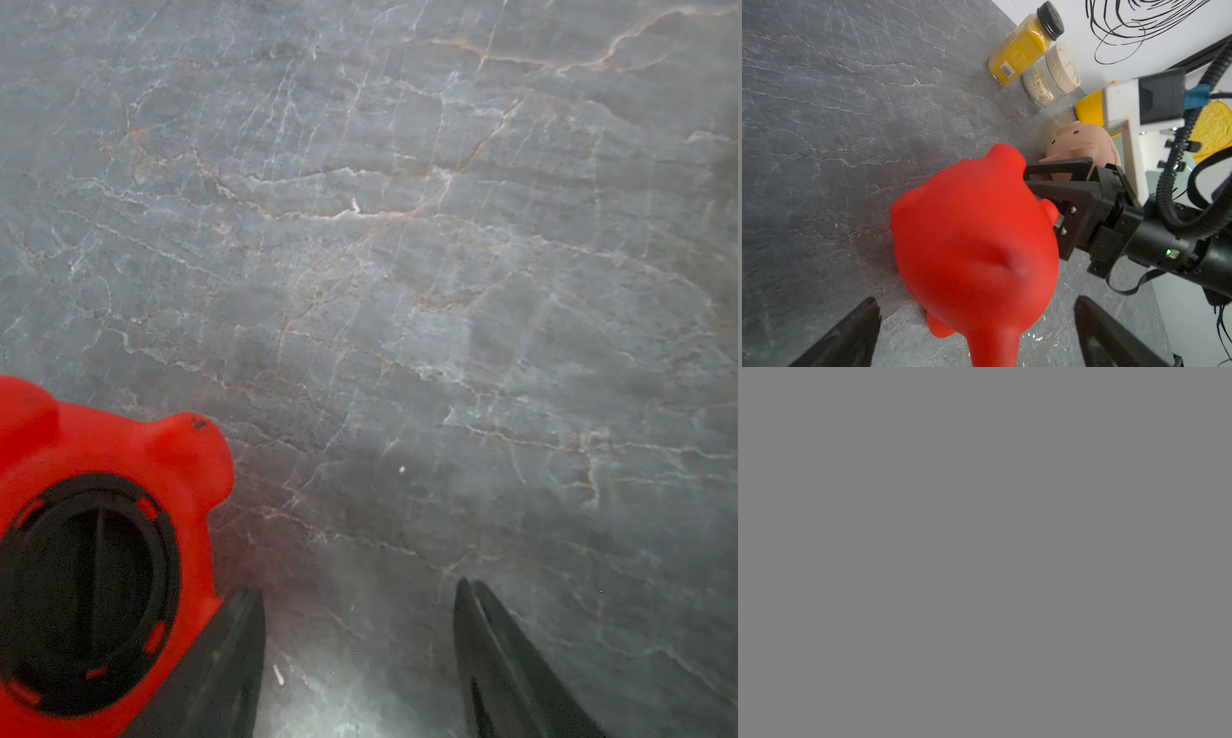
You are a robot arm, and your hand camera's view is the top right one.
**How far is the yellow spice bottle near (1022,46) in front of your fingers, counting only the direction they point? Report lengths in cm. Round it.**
about 27 centimetres

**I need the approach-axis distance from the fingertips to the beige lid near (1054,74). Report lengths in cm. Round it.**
about 33 centimetres

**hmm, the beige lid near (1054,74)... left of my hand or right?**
right

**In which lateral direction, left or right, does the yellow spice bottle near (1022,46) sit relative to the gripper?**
right

